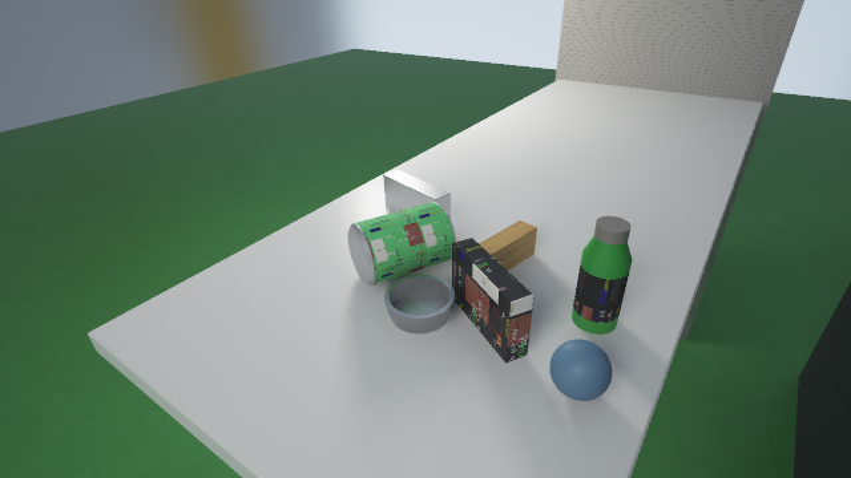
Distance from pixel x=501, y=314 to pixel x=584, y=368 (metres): 0.08
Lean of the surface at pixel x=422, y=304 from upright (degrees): 90
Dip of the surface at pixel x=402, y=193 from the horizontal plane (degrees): 89
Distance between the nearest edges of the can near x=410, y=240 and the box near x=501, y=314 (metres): 0.04
